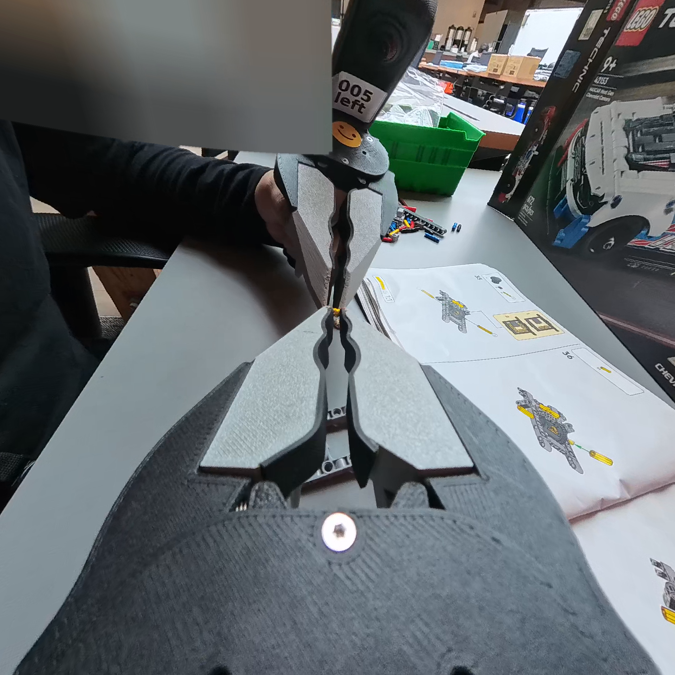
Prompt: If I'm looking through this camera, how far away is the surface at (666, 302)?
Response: approx. 0.261 meters

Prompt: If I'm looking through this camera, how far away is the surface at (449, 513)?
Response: approx. 0.056 meters

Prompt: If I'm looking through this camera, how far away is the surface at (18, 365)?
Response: approx. 0.197 meters

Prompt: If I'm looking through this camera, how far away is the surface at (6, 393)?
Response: approx. 0.185 meters

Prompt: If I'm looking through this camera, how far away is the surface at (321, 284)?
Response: approx. 0.165 meters

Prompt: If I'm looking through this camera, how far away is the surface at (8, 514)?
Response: approx. 0.146 meters

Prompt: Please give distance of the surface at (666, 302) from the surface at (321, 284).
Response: approx. 0.326 meters

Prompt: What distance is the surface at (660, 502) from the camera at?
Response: approx. 0.181 meters

